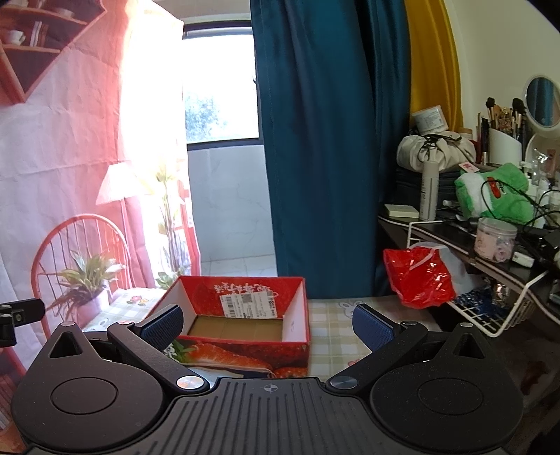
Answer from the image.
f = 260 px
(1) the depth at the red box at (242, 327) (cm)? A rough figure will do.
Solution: 60 cm
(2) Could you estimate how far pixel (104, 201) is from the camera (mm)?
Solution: 690 mm
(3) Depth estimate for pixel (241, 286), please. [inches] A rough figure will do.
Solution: 24 in
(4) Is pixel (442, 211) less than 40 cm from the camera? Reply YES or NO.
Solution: NO
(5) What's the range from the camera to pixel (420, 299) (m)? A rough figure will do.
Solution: 0.45 m
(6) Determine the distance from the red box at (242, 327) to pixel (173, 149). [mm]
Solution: 850 mm
